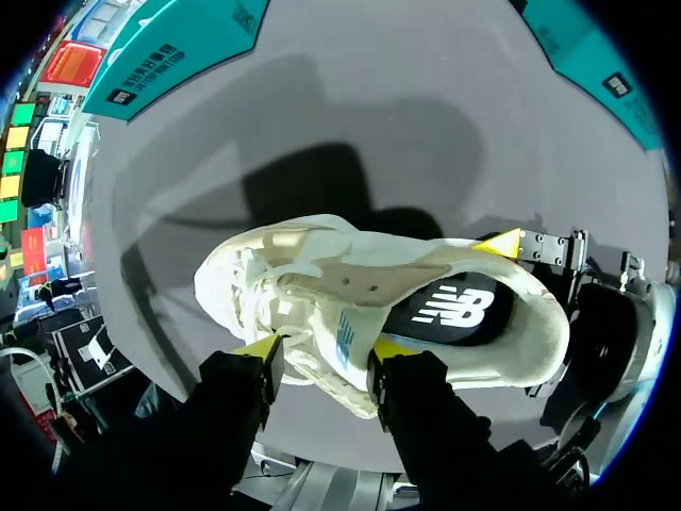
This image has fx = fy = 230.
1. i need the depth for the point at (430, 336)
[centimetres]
In camera coordinates, the point at (430, 336) has a depth of 14.6 centimetres.
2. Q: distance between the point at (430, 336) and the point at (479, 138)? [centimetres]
Taking depth into account, the point at (430, 336) and the point at (479, 138) are 17.6 centimetres apart.
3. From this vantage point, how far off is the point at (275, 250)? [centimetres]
Looking through the camera, the point at (275, 250) is about 14.5 centimetres away.
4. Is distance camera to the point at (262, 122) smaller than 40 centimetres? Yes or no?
Yes
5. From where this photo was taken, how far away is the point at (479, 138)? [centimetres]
The point at (479, 138) has a depth from the camera of 15.2 centimetres.
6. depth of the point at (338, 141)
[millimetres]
The point at (338, 141) is at a depth of 185 millimetres.
